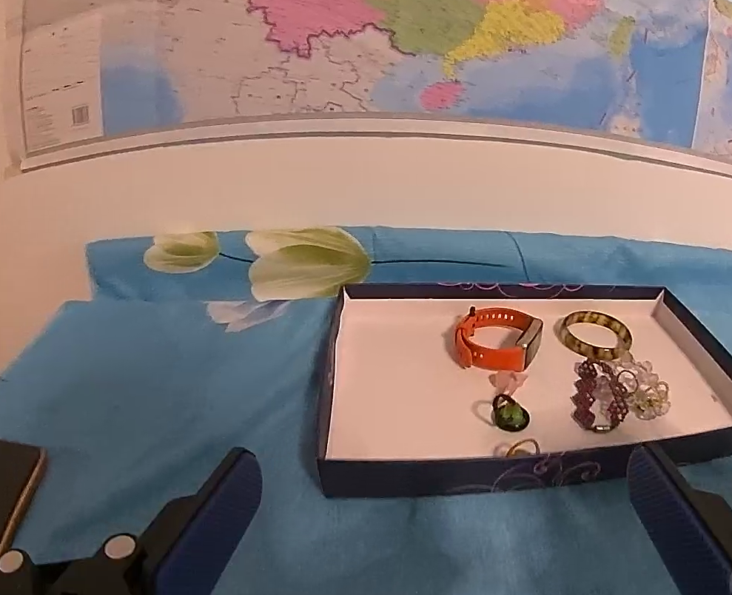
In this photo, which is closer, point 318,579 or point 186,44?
point 318,579

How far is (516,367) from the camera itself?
304 millimetres

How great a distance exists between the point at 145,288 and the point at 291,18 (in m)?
0.309

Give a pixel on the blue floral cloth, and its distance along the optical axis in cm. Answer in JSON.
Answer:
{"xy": [440, 583], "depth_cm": 17.5}

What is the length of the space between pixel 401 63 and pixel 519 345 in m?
0.270

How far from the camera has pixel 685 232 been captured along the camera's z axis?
1.395 feet

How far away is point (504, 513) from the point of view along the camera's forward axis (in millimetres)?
208

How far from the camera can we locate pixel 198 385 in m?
0.303

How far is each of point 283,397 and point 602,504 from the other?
208 millimetres

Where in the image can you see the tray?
(337, 361)

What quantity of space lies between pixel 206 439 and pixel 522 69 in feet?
1.304

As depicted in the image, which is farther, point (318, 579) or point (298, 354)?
point (298, 354)

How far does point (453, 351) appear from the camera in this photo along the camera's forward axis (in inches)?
13.03

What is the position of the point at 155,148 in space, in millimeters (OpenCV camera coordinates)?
(-224, -154, 423)

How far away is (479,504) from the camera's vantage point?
0.215 m

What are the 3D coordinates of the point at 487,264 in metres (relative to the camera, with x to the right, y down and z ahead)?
(0.117, -0.033, 0.431)

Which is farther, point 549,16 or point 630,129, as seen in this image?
point 630,129

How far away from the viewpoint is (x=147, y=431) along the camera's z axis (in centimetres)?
26.2

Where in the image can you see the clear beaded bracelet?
[647,387]

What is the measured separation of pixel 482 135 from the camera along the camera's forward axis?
0.402m
